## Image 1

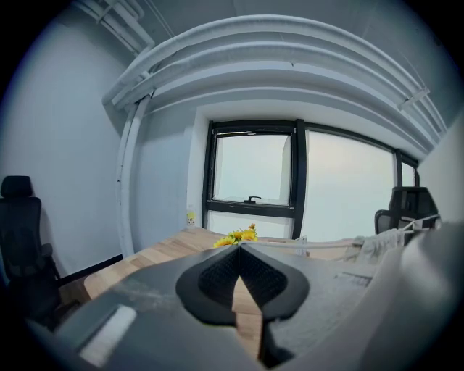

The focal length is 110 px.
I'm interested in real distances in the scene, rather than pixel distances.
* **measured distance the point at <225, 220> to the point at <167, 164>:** 0.787 m
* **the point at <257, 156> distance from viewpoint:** 1.052 m
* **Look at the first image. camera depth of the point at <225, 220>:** 1.103 m
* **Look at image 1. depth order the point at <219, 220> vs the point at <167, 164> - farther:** The point at <219, 220>
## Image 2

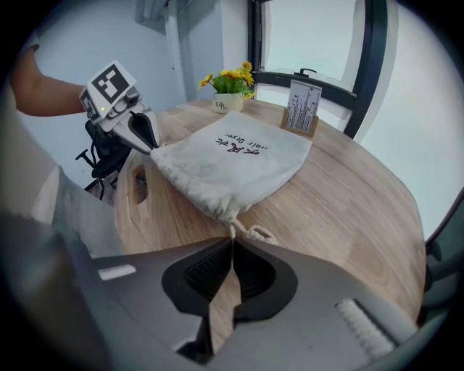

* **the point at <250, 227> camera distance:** 0.125 m
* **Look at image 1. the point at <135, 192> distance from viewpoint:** 1.017 m
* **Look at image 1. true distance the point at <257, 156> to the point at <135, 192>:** 1.427 m
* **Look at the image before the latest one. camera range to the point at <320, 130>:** 0.872 m
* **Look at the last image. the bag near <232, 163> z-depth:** 0.180 m
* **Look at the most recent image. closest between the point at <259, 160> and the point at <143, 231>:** The point at <143, 231>
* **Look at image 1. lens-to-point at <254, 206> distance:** 1.017 m
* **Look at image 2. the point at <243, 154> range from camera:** 0.199 m
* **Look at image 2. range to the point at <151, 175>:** 0.184 m
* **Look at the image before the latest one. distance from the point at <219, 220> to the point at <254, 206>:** 0.406 m
